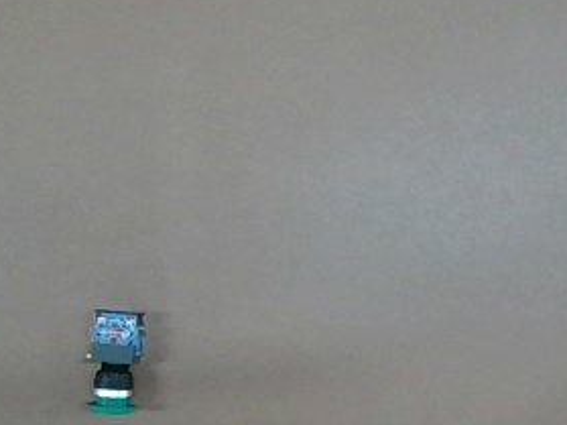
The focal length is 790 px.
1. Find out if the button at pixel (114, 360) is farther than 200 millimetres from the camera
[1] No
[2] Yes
2
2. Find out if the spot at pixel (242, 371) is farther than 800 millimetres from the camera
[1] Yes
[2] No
2
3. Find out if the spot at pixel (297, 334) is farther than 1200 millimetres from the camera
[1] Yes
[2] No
2
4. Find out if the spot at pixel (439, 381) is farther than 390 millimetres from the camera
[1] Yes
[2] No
1
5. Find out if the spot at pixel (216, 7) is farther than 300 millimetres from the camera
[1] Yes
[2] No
1
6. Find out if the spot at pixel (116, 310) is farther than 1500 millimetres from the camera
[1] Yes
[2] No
2
